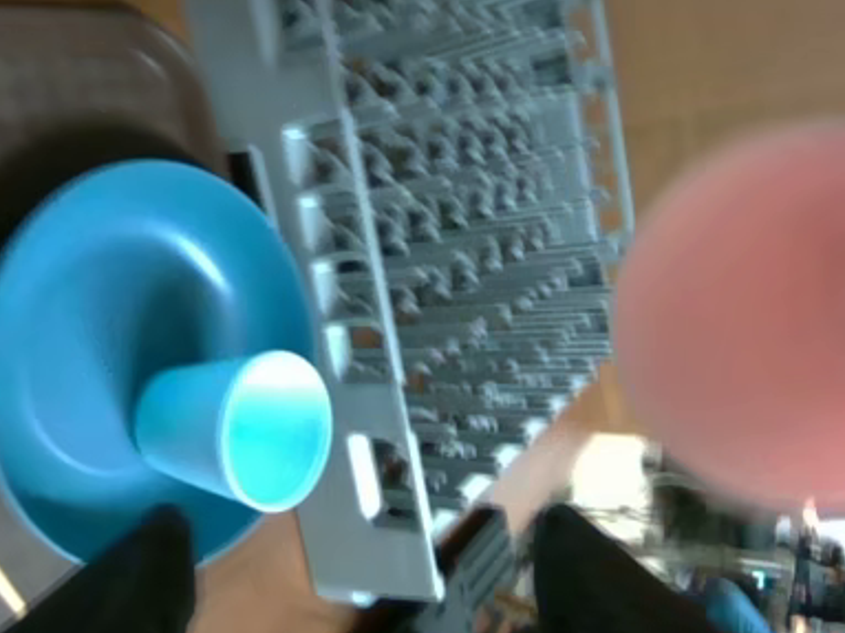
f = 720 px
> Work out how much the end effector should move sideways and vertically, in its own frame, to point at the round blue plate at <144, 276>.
Left by 11.7 cm / down by 9.5 cm.
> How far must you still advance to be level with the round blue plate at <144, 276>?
28.3 cm.
